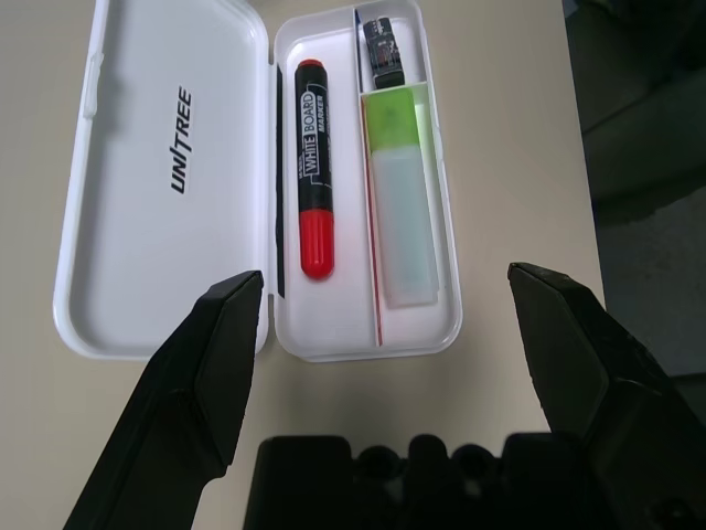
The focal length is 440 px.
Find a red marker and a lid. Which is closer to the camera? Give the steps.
Red marker: at (310, 77), depth ≈ 23.8 cm
Lid: at (170, 188), depth ≈ 18.7 cm
Comparison: 18.7 < 23.8
Closer to the camera: lid
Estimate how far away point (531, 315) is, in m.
0.11
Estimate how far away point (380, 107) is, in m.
0.23
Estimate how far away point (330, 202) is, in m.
0.22
